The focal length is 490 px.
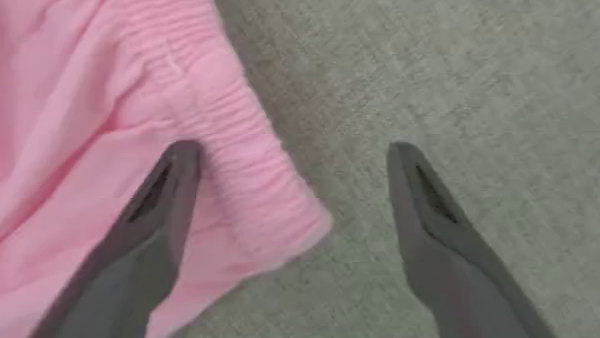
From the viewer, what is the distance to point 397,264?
131 millimetres

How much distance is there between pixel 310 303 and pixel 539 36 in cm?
9.0

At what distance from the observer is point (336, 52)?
0.392 feet

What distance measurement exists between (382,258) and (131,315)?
0.234 ft

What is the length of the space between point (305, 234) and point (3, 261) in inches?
2.52

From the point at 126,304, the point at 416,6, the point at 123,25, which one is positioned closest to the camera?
the point at 126,304

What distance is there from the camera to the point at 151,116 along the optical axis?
0.341 ft

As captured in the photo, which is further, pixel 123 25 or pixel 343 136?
pixel 343 136

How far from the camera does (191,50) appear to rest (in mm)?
100

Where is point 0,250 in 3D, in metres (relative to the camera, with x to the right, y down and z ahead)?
(-0.063, 0.017, 0.107)

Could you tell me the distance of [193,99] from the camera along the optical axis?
10.2 cm

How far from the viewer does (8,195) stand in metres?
0.102

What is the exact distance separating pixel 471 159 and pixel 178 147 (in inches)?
2.90

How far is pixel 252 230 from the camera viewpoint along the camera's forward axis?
0.110 meters

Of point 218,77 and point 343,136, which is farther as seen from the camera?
point 343,136

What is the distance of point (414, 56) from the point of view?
0.122m

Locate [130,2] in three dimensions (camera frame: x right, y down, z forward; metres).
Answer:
(-0.035, -0.034, 0.098)

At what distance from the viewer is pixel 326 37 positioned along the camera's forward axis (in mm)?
119

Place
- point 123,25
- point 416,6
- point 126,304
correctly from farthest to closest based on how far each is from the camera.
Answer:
1. point 416,6
2. point 123,25
3. point 126,304

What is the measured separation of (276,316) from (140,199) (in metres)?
0.057

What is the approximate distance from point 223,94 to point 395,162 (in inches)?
1.49

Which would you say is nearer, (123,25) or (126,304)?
(126,304)

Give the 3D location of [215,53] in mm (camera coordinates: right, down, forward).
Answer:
(-18, -24, 101)
